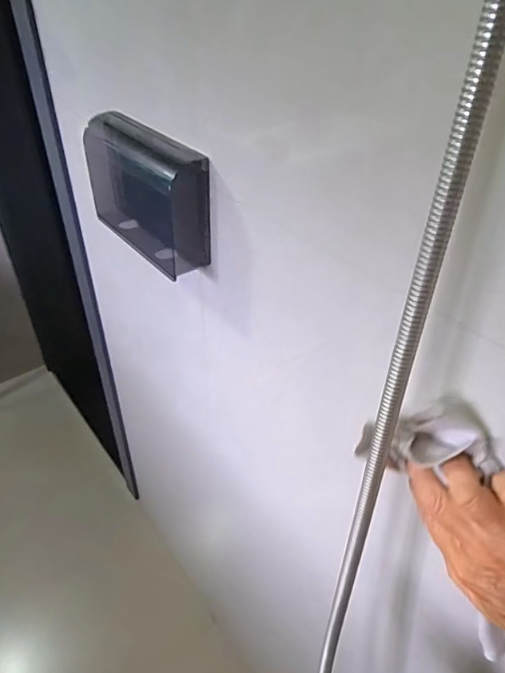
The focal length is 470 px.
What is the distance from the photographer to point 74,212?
81.3cm

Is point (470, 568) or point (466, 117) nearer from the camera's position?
point (466, 117)

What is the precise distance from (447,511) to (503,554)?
39 mm

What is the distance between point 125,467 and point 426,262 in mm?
1193

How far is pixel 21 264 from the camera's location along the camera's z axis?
1.500m

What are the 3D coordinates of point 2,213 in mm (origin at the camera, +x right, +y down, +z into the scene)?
(-755, -371, 1416)

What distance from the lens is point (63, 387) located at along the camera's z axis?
5.504 ft

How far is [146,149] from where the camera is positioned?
50.4 cm

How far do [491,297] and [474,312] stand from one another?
0.052 feet

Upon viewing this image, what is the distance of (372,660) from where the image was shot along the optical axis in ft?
1.897

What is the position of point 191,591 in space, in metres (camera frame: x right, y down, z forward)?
(-0.162, 0.674, 1.241)

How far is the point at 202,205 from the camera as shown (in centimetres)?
48.1

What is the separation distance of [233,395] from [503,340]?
1.082 m

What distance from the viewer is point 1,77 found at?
1.200 metres

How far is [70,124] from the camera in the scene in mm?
743

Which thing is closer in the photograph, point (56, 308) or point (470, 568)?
point (470, 568)

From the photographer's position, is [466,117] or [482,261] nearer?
[466,117]

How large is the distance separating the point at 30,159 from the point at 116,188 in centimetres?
95.3

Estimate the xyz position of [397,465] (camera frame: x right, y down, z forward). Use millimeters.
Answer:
(112, 100, 362)

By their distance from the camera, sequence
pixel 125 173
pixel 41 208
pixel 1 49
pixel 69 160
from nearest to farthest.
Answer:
1. pixel 125 173
2. pixel 69 160
3. pixel 1 49
4. pixel 41 208

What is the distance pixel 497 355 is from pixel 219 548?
1.169 meters

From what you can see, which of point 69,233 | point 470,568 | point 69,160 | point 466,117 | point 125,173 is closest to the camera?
point 466,117

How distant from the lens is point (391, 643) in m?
0.521
